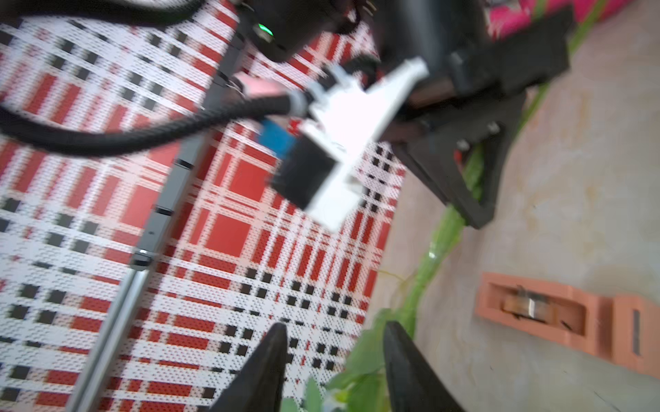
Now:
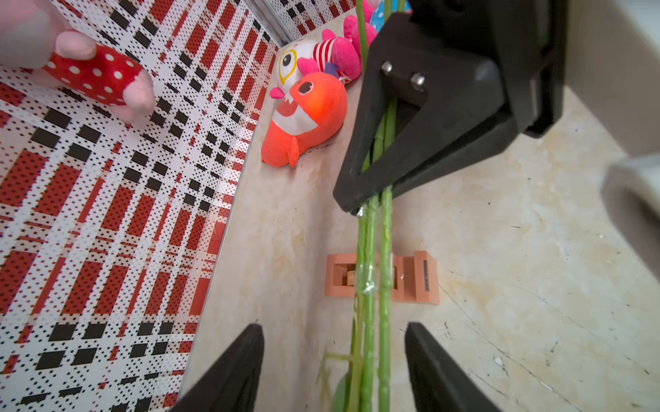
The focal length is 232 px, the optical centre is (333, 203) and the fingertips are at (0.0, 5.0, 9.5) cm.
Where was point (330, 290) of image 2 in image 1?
[482, 311]
